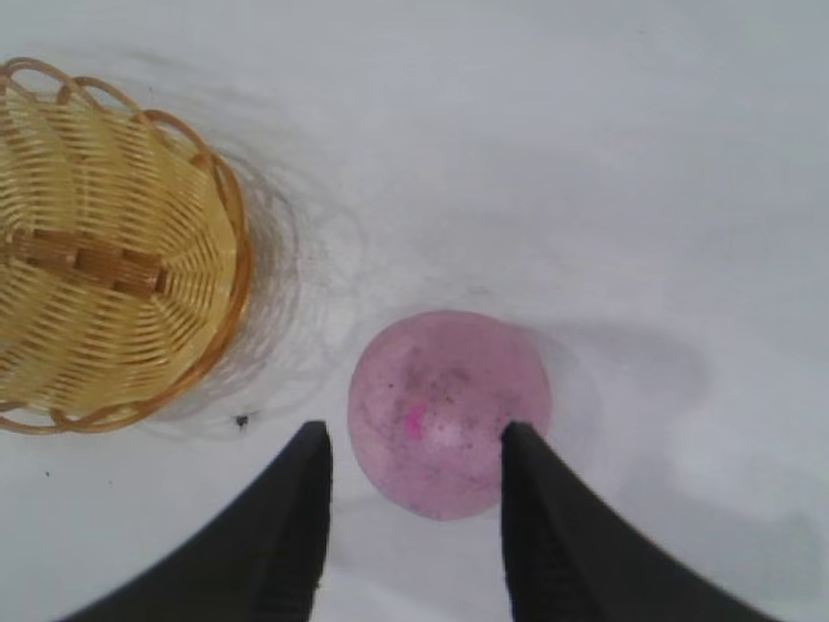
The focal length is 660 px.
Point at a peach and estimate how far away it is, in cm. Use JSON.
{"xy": [450, 412], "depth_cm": 19.8}
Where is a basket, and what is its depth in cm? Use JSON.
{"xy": [110, 248], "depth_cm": 25.7}
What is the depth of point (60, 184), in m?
0.26
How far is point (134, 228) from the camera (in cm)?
25.4
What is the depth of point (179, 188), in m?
0.24
